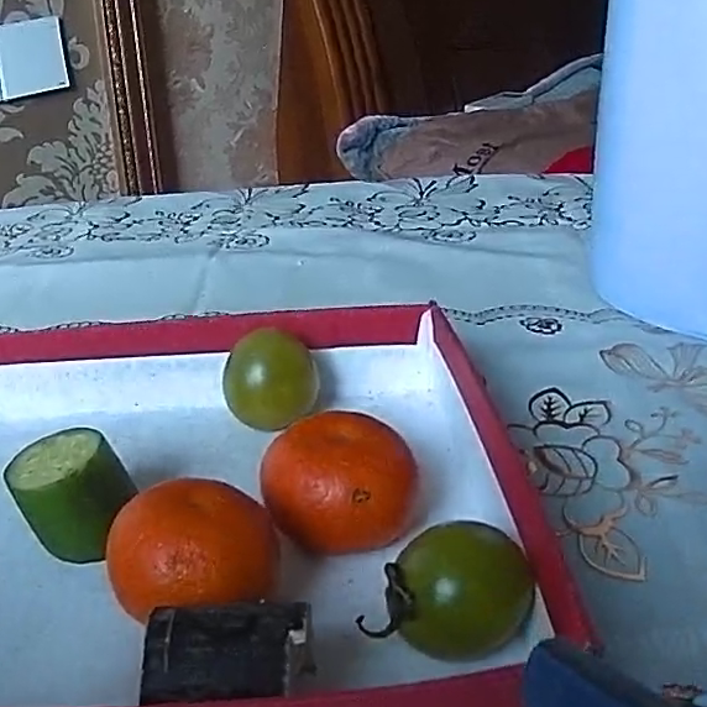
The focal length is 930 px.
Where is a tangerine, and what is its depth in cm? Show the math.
Position in the image: (340, 477)
Endpoints: (260, 482), (417, 482)
Size in pixels = 417 - 260 = 157 px
Actual size ≈ 4.4 cm
Depth = focal length * actual size / size in pixels = 930 * 4.4 / 157 = 26.1 cm
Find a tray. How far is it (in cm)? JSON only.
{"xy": [24, 644], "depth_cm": 23.7}
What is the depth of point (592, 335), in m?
0.37
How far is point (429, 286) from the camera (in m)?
0.45
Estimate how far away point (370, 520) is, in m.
0.25
